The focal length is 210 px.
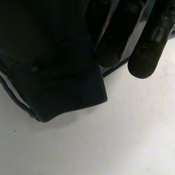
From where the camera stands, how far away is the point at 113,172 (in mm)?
164

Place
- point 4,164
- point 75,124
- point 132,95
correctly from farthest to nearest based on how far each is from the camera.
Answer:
point 132,95, point 75,124, point 4,164

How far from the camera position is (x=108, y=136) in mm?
170

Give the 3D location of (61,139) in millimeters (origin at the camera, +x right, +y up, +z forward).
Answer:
(-19, -37, 152)

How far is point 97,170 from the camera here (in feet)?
0.52

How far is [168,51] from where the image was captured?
241 millimetres

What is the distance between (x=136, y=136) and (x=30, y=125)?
9.1 centimetres

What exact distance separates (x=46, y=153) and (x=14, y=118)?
32 millimetres

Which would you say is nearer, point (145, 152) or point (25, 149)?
point (25, 149)

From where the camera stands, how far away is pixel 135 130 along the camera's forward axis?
0.607ft

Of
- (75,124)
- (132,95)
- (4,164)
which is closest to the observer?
(4,164)

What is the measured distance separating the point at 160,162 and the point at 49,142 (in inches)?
4.02

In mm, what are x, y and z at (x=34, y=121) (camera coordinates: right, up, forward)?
(-37, -24, 146)

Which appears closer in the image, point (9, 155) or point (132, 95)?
point (9, 155)

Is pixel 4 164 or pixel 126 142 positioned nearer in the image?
pixel 4 164

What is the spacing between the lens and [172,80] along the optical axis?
22.8cm

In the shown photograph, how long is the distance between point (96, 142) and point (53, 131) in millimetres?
35

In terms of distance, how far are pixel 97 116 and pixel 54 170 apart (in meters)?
0.05

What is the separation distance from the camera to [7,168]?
0.13 m

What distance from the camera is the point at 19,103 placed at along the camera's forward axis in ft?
0.46

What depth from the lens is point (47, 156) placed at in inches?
5.69

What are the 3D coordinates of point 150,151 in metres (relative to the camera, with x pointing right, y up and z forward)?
(0.054, -0.055, 0.187)

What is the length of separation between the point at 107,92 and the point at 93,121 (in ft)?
0.10
